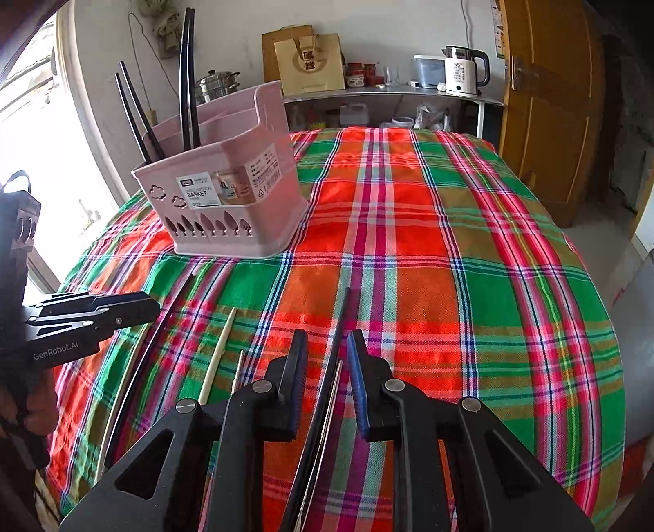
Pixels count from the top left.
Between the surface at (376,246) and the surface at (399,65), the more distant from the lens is the surface at (399,65).
